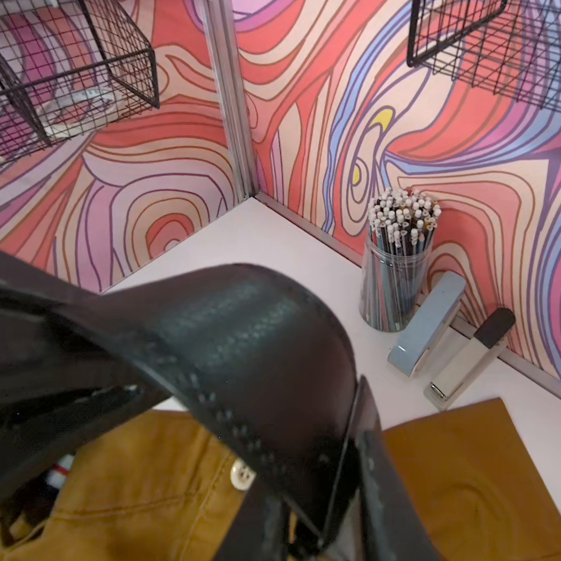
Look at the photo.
1. Checking alignment with the pencil cup @ (394, 273): does the arm go left or right?
right
2. Checking alignment with the grey stapler @ (429, 322): does the arm go left or right?
right
3. Determine if the end effector, advanced 9 inches along its pointing direction, would still be short of the pencil cup @ (394, 273). (Y/N)
Y
4. Say the depth of the grey stapler @ (429, 322). I need it in inches.
18.9
